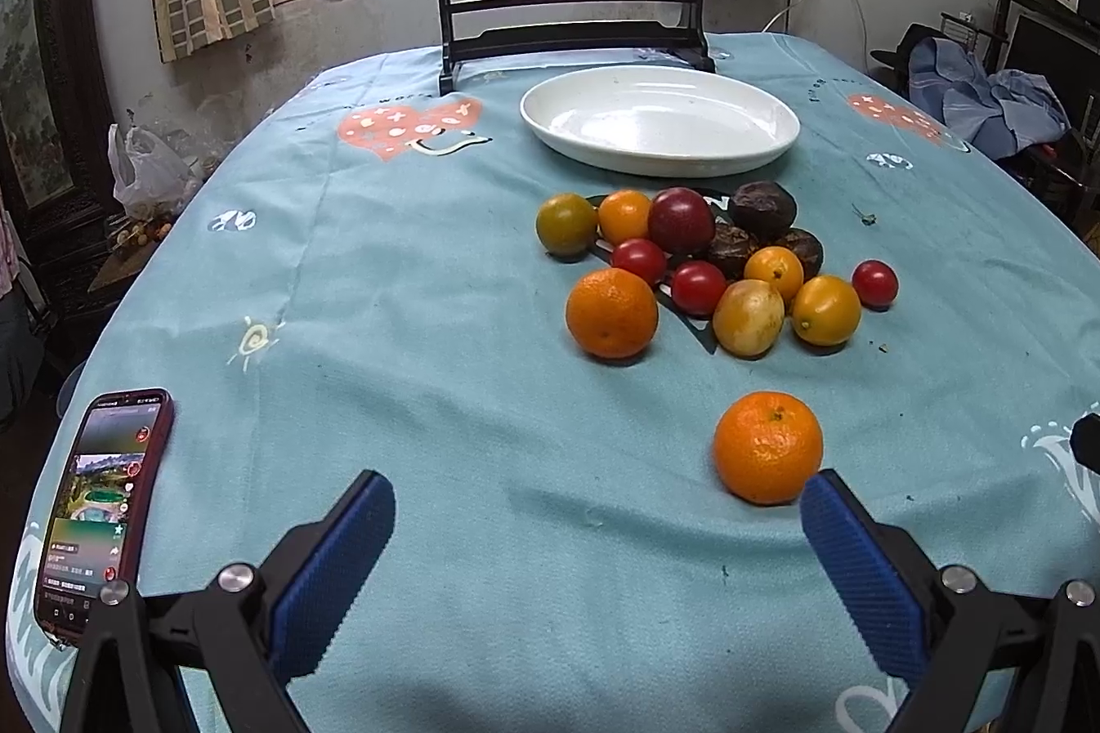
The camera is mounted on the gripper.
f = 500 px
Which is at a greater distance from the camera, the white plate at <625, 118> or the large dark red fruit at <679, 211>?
the white plate
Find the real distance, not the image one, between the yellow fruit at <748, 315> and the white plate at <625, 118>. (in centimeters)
30.2 cm
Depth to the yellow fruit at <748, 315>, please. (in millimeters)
234 mm
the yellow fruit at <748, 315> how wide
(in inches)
1.3 in
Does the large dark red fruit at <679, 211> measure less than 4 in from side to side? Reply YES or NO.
YES
